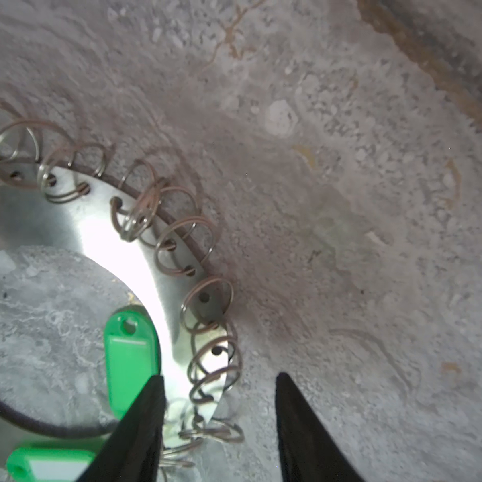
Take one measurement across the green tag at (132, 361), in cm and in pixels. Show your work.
Real size ≈ 2.2 cm
Opposite edges: (105, 364), (159, 360)
Size in the image = √((159 − 105)² + (364 − 360)²) = 54 px
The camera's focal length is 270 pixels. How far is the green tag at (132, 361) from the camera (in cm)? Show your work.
Depth = focal length × real size / size in the image = 270 × 2.2 / 54 = 11.0 cm
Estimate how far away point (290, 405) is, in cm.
7.6
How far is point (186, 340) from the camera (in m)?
0.109
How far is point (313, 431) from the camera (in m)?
0.066
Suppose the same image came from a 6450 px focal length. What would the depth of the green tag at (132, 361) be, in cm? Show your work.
Depth = focal length × real size / size in the image = 6450 × 2.2 / 54 = 262.8 cm
